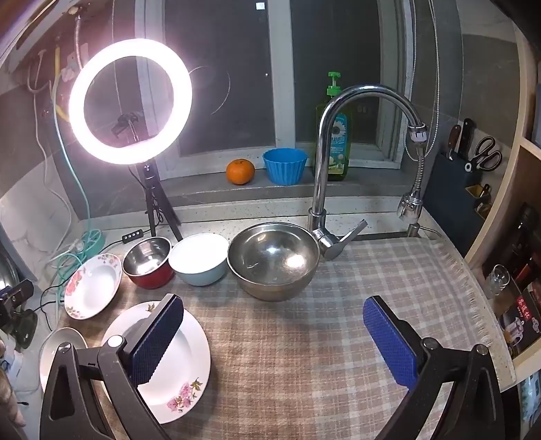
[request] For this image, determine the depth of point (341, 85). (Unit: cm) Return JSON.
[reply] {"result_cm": 50.3}
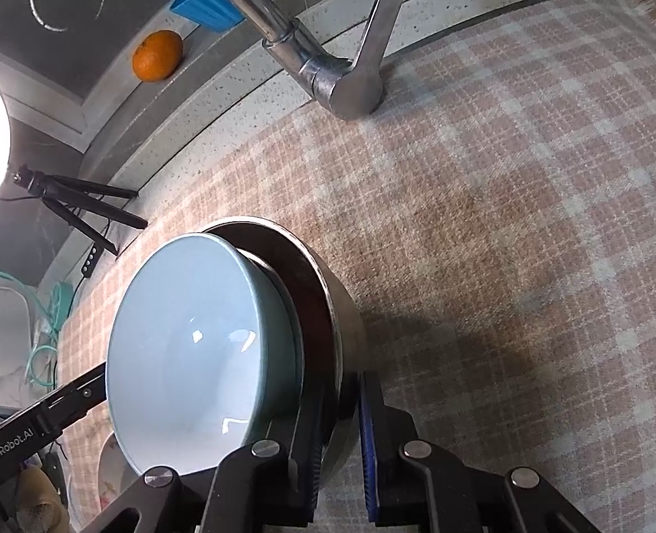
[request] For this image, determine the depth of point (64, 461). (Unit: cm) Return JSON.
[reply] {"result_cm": 46.3}
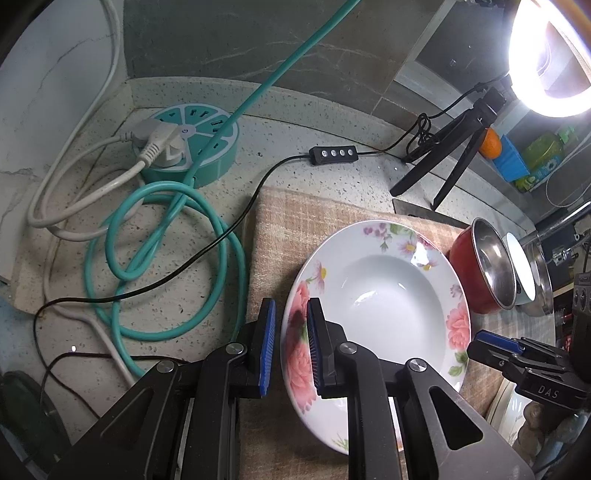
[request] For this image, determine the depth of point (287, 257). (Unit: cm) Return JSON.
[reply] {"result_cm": 16.8}
